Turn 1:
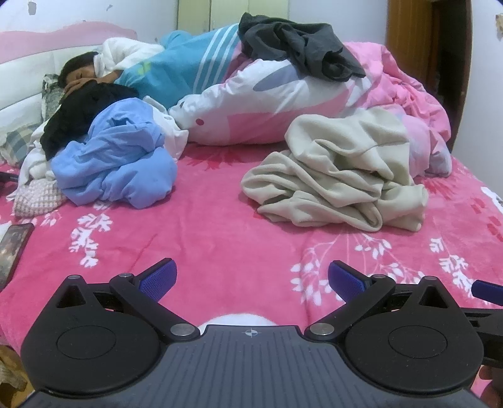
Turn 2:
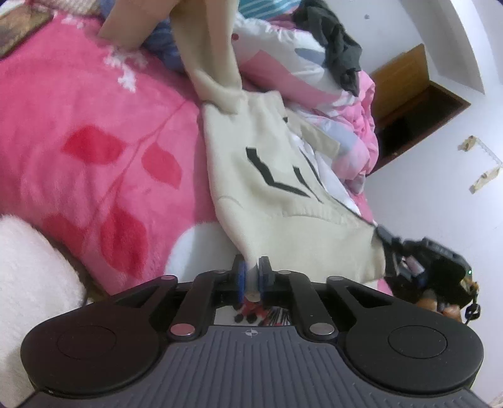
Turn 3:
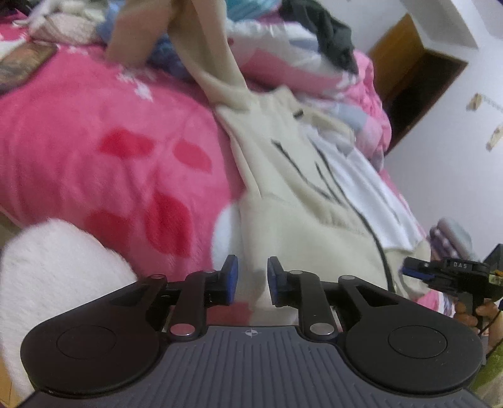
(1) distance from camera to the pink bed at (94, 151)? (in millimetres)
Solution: 154 millimetres
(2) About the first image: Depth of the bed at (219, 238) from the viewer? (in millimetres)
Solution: 321 millimetres
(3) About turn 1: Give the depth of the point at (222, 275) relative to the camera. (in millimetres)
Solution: 266 millimetres
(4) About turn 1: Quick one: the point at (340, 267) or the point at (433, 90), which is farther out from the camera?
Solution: The point at (433, 90)
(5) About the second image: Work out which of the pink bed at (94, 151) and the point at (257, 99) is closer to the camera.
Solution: The pink bed at (94, 151)
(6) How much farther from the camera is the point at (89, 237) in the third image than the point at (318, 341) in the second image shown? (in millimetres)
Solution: 93 millimetres
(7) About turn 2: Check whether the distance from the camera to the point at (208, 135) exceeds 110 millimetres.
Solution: Yep
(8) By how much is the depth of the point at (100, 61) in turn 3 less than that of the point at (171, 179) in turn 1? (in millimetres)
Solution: 161 millimetres
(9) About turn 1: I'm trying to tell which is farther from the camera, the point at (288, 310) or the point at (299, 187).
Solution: The point at (299, 187)
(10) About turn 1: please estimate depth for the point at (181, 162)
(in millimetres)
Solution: 525 millimetres
